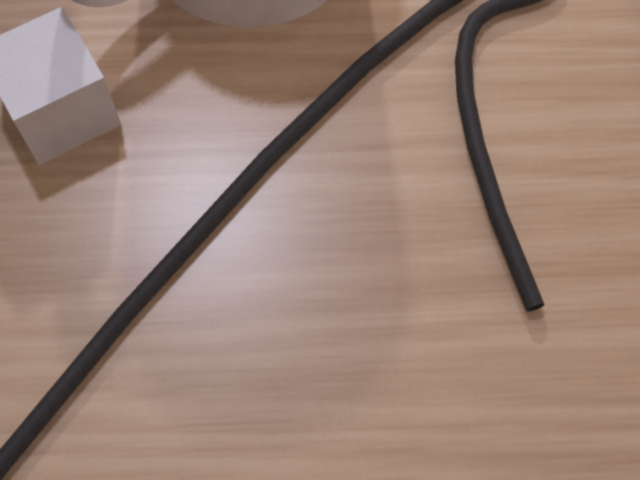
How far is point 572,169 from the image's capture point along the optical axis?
0.320 m

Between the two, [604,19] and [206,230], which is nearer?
[206,230]

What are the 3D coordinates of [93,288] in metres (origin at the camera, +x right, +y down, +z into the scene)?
(-0.069, 0.015, 0.305)

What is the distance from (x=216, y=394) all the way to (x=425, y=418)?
0.062 metres

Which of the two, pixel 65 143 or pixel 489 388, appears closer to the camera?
pixel 489 388

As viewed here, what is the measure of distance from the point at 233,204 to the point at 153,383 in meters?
0.060

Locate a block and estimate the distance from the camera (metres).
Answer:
(53,86), 0.297 metres

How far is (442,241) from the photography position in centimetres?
31.1

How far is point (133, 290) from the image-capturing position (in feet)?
0.983

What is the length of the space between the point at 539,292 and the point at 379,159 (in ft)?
0.218

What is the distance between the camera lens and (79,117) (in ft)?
1.016

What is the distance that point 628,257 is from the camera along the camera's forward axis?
309mm

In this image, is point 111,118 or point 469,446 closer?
point 469,446

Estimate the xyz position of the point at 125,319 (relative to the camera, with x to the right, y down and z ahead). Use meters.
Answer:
(-0.058, 0.024, 0.296)

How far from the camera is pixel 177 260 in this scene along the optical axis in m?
0.302

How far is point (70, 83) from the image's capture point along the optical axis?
0.298 m

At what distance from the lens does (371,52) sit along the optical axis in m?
0.330

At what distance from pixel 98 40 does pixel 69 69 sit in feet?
0.137
